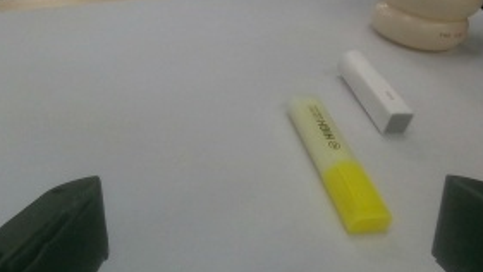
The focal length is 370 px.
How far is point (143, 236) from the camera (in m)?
0.18
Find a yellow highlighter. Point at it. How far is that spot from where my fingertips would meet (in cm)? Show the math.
Where the fingertips would meet: pixel (265, 193), depth ≈ 11.4 cm
Yellow highlighter: pixel (361, 207), depth ≈ 19.2 cm
Forward = object depth - fingertip depth = 19.2 - 11.4 = 7.8 cm
Right of the fingertips ≈ 5.6 cm
Down from the fingertips ≈ 1.2 cm
Distance = √(forward² + right² + down²) = √(7.8² + 5.6² + 1.2²) = 9.7 cm
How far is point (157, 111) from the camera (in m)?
0.26
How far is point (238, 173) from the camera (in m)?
0.22
